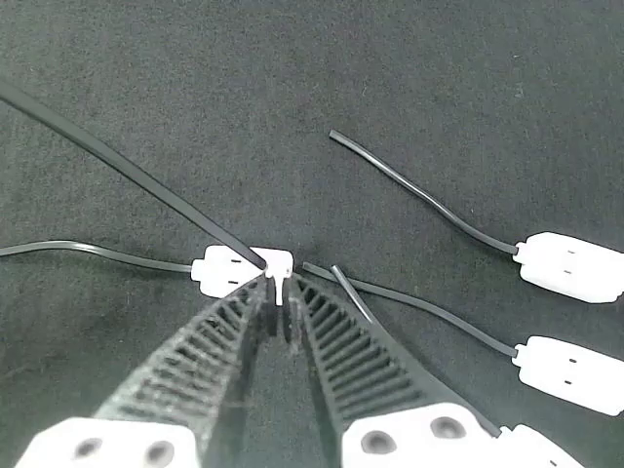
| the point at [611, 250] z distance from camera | 0.266 m. |
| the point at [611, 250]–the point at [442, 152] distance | 0.116 m. |
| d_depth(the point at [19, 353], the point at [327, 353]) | 0.148 m. |
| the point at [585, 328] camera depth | 0.256 m. |
